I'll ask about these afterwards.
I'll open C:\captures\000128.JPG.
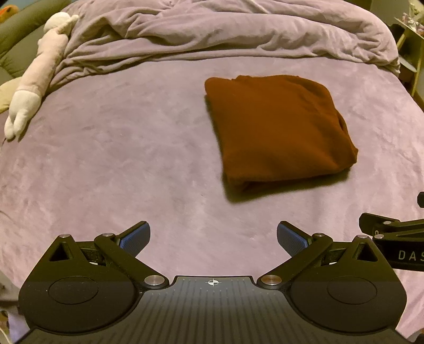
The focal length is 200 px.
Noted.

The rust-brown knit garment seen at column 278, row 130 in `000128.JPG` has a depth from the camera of 27cm.
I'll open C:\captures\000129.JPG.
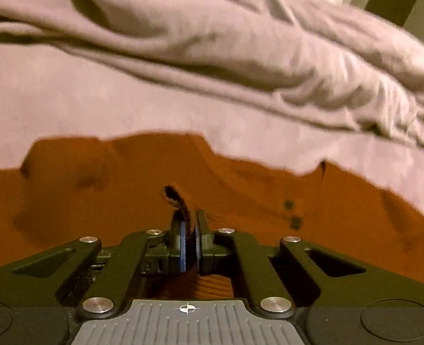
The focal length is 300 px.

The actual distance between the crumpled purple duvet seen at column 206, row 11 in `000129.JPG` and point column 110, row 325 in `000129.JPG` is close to 43cm.
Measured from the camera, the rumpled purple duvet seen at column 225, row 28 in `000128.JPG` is 46cm away.
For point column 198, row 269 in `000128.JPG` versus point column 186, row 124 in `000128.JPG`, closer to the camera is point column 198, row 269 in `000128.JPG`.
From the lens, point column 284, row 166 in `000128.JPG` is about 25cm away.
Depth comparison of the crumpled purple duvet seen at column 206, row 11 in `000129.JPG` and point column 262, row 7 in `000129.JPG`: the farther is point column 262, row 7 in `000129.JPG`.
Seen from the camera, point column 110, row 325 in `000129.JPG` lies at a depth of 6cm.
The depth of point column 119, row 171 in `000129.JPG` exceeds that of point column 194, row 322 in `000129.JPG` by 19cm.
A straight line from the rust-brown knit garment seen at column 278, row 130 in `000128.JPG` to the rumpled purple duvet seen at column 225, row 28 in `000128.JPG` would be 41cm long.
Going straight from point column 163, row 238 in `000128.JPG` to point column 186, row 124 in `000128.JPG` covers 22cm.
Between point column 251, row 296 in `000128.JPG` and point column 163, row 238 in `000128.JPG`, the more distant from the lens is point column 163, row 238 in `000128.JPG`.
